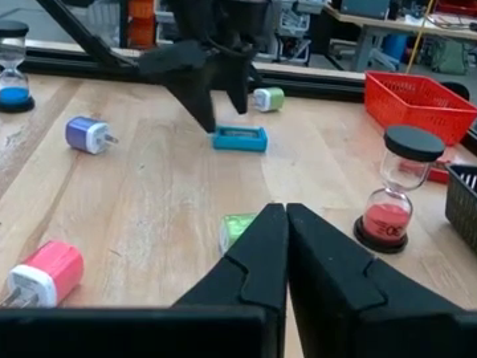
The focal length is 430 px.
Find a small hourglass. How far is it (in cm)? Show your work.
Pixel: (5, 31)
Edge pixels: (5, 20), (11, 112)
Span in the image = √((11 - 5)² + (112 - 20)²) = 92 px
True span ≈ 10.3 cm
Depth = focal length · true span / span in the image = 430 · 10.3 / 92 = 48.1 cm
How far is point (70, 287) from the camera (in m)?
0.273
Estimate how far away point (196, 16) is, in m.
0.423
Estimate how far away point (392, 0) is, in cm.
206.1
